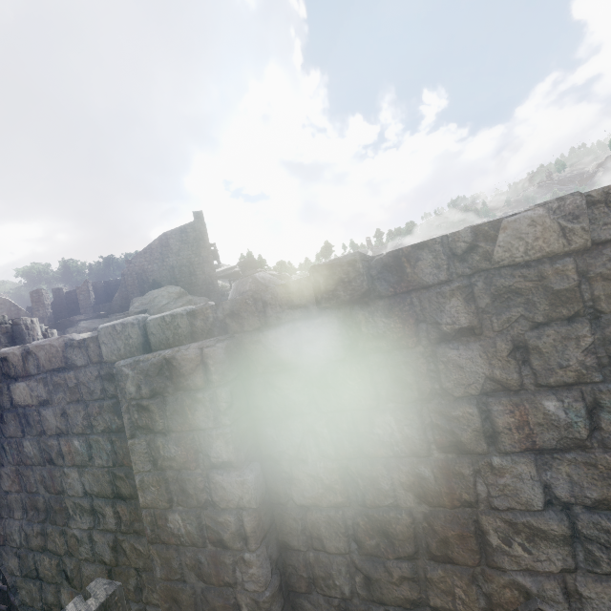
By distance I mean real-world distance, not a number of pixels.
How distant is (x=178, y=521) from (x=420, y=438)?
238cm

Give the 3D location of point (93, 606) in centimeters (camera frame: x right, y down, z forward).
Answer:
(-150, 213, 216)

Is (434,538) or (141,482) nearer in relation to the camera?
(434,538)

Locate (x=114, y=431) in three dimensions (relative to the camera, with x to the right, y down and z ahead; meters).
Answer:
(-2.25, 1.49, 3.60)

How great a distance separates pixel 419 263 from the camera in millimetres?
2223

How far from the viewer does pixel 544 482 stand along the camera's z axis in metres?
2.06

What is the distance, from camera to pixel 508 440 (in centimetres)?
211

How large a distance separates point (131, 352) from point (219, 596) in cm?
242

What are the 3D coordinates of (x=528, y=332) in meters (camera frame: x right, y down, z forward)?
(1.47, 0.18, 2.01)

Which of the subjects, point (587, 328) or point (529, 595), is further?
point (529, 595)

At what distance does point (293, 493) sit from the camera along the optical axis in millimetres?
2797

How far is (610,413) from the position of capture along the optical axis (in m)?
1.89

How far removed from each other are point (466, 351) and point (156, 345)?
9.35 ft

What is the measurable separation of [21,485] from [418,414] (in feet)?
18.8

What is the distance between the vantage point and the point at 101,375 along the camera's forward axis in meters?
3.56

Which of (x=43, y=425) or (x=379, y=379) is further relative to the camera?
(x=43, y=425)

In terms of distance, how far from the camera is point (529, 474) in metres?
2.09

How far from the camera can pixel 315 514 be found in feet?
8.98

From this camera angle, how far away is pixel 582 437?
77.0 inches

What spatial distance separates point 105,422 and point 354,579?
3.13m

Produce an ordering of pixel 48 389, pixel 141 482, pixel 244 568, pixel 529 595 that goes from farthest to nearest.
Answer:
1. pixel 48 389
2. pixel 141 482
3. pixel 244 568
4. pixel 529 595

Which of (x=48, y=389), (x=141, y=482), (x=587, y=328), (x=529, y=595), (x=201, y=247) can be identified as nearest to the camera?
(x=587, y=328)

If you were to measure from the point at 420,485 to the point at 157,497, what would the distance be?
2.44 m
